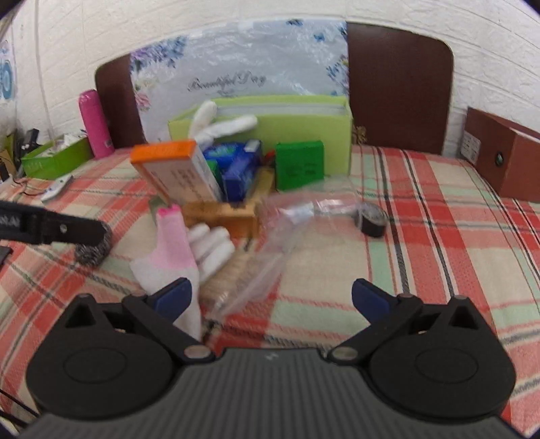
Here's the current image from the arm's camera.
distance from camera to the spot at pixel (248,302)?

around 19.4 centimeters

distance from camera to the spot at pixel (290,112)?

around 44.5 centimeters

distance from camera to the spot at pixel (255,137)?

around 33.2 centimeters

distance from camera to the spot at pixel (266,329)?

around 17.5 centimeters

